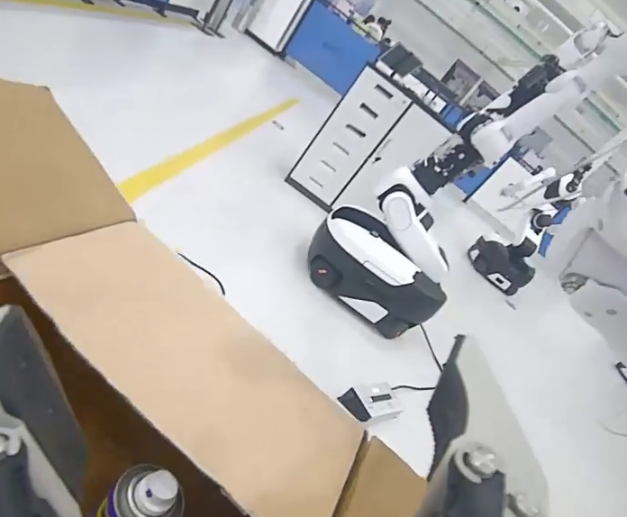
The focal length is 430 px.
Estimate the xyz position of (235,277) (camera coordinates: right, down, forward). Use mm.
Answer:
(-327, 81, 1823)

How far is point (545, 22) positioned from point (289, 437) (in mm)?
8946

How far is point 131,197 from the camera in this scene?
70.47 inches

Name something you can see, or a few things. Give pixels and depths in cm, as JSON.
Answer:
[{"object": "spray can", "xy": [139, 513], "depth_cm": 20.8}]

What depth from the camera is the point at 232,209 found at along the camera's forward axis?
7.521 ft

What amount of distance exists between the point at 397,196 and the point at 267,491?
1.946m

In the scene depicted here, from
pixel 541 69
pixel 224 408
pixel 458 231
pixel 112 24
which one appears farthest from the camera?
pixel 458 231

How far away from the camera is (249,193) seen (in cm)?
257.7

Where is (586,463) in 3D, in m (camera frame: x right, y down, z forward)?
(1.720, 1.291, 2.773)

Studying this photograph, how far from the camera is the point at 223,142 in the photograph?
2.945 m

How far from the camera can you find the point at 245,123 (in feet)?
11.567

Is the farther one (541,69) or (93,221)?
(541,69)

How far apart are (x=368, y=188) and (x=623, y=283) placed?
2.657 meters

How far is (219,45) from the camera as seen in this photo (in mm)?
5049

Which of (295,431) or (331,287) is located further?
(331,287)

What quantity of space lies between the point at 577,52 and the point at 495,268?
2.810 metres

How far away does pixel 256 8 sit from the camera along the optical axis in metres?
6.265

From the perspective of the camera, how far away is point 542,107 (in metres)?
1.728
